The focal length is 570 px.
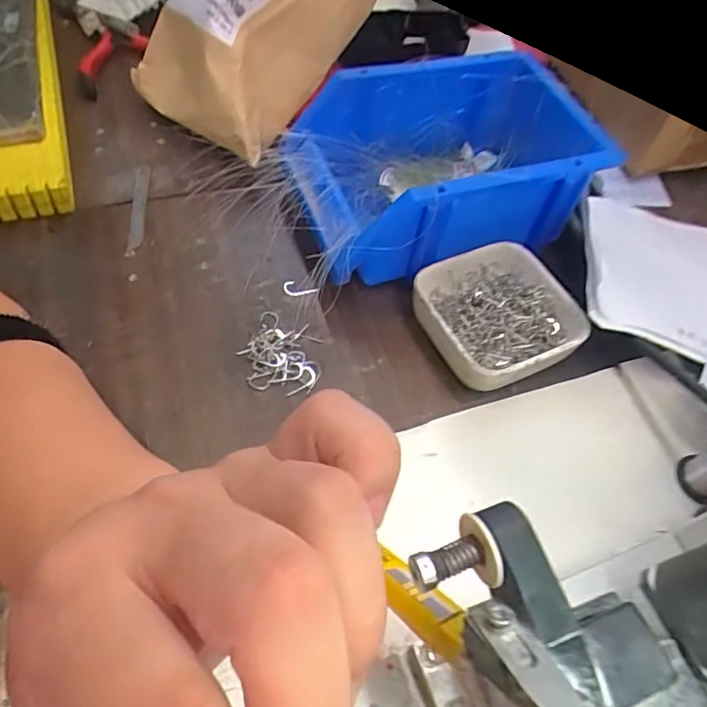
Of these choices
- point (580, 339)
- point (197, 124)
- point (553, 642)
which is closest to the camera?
point (553, 642)

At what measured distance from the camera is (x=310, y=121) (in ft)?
1.25

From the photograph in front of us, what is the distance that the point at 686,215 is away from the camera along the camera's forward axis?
1.386 ft

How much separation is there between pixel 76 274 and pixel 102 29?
0.26 metres

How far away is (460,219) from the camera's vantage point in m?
0.32

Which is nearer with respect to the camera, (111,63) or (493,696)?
(493,696)

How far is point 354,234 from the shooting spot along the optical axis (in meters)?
0.32

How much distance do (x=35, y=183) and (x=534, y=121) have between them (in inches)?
13.11

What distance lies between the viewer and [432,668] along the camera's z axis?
21.9 centimetres

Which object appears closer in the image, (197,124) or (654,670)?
(654,670)

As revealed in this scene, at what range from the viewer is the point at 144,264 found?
1.171 feet

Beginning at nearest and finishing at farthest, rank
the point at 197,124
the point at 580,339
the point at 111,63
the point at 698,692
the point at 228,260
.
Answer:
1. the point at 698,692
2. the point at 580,339
3. the point at 228,260
4. the point at 197,124
5. the point at 111,63

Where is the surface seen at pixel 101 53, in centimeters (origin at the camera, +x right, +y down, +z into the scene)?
(-21.5, -25.6, 48.4)

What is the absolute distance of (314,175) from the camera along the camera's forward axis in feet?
1.14

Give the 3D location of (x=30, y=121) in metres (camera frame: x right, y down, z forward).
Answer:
(-0.218, -0.156, 0.381)

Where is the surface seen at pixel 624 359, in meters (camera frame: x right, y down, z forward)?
(0.162, 0.004, 0.337)

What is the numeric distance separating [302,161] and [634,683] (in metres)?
0.31

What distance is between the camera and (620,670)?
0.14 meters

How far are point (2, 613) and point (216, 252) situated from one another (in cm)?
22.1

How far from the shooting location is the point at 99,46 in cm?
48.4

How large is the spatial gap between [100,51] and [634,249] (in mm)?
458

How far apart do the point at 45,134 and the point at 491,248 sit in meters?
0.31
